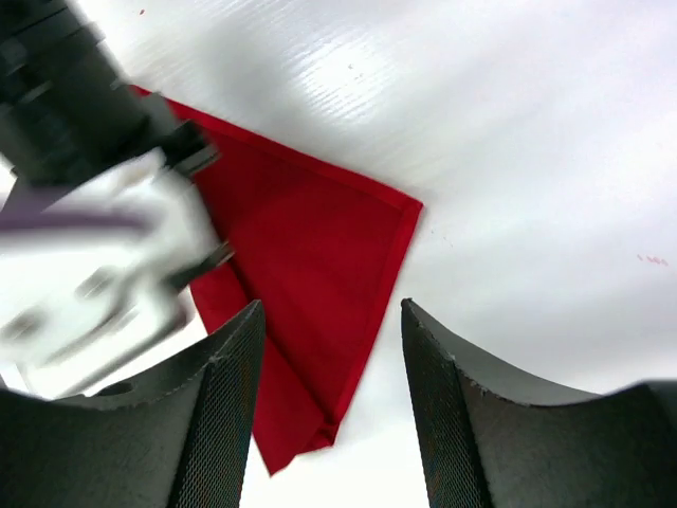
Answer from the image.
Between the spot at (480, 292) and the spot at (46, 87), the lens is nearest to the spot at (46, 87).
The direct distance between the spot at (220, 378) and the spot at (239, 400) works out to 20 millimeters.
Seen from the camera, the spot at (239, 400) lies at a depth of 112 millimeters.
